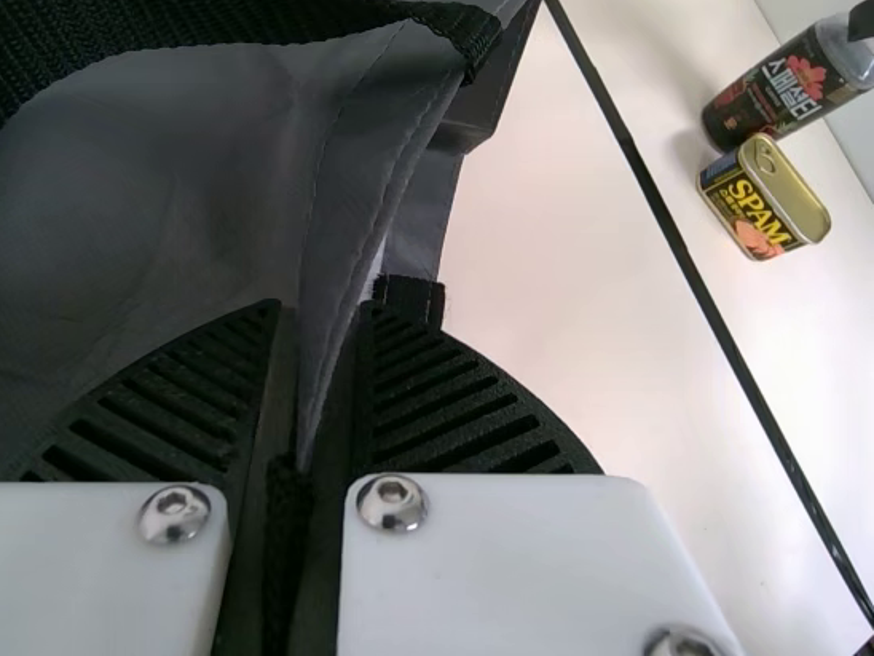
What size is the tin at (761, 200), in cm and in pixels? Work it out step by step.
True size ~ 9.3 cm
Edges: (727, 154), (797, 247)
Apparent size = sqrt((797 - 727)**2 + (247 - 154)**2) = 116 px
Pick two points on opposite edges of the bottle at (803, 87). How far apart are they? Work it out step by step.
True size ~ 6.6 cm
Edges: (780, 47), (821, 117)
Apparent size = sqrt((821 - 780)**2 + (117 - 47)**2) = 81 px
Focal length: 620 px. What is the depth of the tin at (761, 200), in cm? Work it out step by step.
Distance from the camera = focal length * true size / apparent size = 620 * 9.3 / 116 = 49.7 cm
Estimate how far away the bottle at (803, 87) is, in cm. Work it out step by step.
Distance from the camera = focal length * true size / apparent size = 620 * 6.6 / 81 = 50.5 cm
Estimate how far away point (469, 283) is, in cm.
40.8
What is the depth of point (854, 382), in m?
0.527
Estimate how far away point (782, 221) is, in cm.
49.3
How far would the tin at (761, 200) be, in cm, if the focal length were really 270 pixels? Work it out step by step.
Distance from the camera = focal length * true size / apparent size = 270 * 9.3 / 116 = 21.6 cm
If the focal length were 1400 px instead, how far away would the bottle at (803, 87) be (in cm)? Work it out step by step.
Distance from the camera = focal length * true size / apparent size = 1400 * 6.6 / 81 = 114.1 cm
